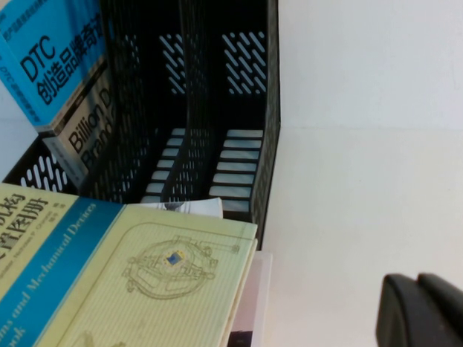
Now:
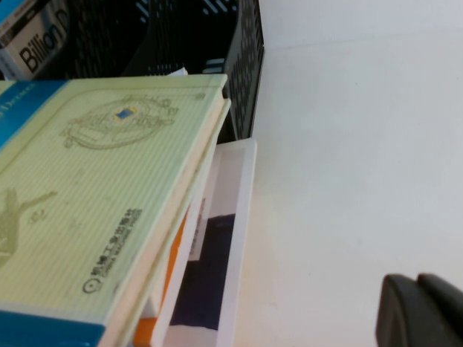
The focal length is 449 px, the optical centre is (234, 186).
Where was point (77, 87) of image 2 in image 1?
[132, 216]
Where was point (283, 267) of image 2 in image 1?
out of view
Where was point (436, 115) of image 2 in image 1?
[426, 227]
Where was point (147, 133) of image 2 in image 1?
[193, 286]
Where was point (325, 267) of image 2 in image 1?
out of view
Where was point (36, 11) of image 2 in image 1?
[83, 96]
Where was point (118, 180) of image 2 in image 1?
[173, 337]
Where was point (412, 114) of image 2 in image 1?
[405, 223]
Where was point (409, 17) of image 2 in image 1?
[413, 115]
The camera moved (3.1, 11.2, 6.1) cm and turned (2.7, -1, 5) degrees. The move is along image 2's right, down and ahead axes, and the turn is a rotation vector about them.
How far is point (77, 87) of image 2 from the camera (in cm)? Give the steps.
In image 1: (132, 216)
Lens distortion: small
With the camera's turn undone = (132, 216) rotated by (-2.7, 1, -5) degrees = (144, 246)
Shift in y = 246 - 87 = 159 px
Pixels from centre = 246 - 186 = 60 px
Depth = (focal length · move down - pixels from centre · move ahead) / shift = (449 · 11.2 - 60 · 6.1) / 159 = (5028.8 - 366) / 159 = 4662.8 / 159 = 29.3 cm
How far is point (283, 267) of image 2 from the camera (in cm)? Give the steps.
In image 1: out of view, so can't triangulate
Estimated depth ≈ 31.5 cm
